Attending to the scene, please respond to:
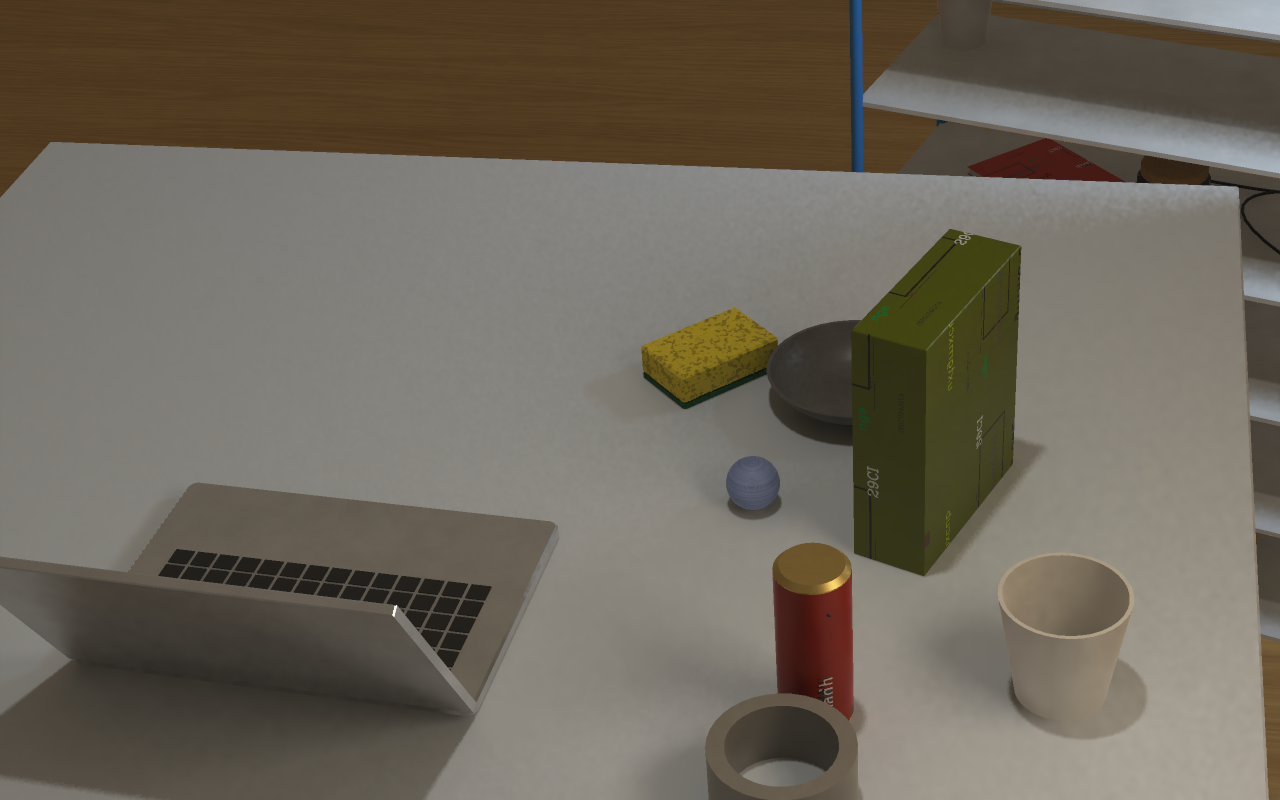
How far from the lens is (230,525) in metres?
1.699

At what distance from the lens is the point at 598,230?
2073mm

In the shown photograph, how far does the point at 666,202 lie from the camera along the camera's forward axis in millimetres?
2109

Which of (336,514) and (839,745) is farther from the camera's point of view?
(336,514)

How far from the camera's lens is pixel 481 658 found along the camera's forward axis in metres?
1.546

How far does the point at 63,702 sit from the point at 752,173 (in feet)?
3.009

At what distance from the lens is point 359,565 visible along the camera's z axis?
1645 millimetres

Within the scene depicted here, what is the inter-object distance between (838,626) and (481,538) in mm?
356

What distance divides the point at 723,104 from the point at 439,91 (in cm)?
58.5

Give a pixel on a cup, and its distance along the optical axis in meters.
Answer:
(1064,609), 1.499 meters

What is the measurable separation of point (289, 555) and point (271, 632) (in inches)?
9.77

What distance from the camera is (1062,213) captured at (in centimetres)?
203.9

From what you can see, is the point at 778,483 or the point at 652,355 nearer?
the point at 778,483

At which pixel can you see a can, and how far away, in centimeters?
[814,624], 141.2 centimeters

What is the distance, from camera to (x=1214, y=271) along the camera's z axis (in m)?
1.934

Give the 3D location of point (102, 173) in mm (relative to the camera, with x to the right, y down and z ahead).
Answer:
(-569, -240, 2244)

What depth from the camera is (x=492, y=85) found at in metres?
4.283

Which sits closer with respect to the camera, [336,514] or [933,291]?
[933,291]

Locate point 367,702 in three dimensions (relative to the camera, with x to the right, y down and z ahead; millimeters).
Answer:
(-196, 218, 1529)
